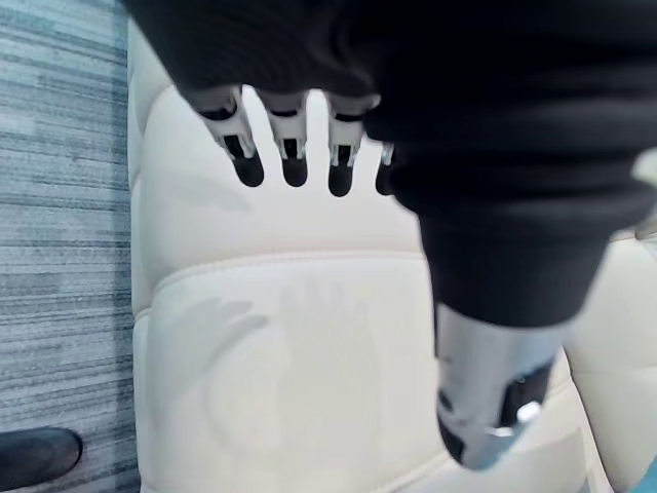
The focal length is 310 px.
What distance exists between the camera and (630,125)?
4.1 cm

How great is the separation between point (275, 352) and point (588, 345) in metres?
0.45

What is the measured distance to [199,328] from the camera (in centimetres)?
21.5

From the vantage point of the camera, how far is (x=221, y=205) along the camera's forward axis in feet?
0.80

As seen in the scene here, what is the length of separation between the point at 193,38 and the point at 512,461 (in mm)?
348

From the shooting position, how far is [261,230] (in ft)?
0.80

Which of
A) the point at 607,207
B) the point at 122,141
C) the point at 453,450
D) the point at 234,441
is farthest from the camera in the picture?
the point at 122,141

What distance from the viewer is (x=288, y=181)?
17.0 cm

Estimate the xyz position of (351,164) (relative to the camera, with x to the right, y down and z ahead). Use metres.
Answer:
(0.007, -0.044, 0.147)

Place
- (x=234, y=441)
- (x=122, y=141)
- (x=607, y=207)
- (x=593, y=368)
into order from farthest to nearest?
1. (x=122, y=141)
2. (x=593, y=368)
3. (x=234, y=441)
4. (x=607, y=207)

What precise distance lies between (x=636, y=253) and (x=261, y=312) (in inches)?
23.16

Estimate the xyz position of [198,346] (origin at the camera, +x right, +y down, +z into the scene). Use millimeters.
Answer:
(-94, 61, 211)

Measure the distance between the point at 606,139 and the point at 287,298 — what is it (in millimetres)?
206

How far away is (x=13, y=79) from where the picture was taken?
551 mm

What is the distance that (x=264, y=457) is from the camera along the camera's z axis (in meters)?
0.19

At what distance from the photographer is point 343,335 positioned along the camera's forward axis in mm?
224

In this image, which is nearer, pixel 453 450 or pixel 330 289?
pixel 453 450

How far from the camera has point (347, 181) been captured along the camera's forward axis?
16.0 cm

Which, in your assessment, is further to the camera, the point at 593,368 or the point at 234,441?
the point at 593,368

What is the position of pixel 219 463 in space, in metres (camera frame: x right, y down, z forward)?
(-0.074, 0.129, 0.193)

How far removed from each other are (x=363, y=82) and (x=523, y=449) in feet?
1.12

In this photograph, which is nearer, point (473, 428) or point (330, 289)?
point (473, 428)

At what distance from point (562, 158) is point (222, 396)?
0.720 ft
